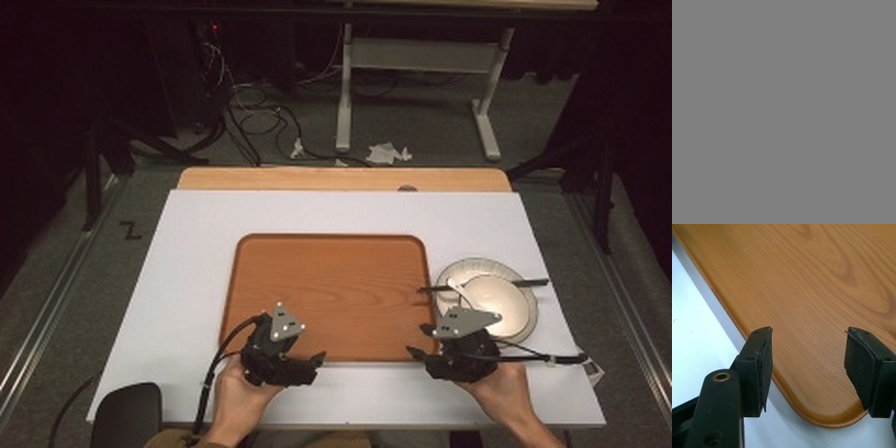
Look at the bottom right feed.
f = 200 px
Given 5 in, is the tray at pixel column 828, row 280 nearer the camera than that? no
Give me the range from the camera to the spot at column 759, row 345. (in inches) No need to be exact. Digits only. 3
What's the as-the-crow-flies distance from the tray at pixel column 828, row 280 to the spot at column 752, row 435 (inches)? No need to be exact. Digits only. 6
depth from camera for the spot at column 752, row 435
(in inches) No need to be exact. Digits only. 5
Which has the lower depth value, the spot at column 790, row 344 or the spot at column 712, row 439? spot at column 712, row 439
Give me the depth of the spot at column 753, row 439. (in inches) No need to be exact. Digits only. 5
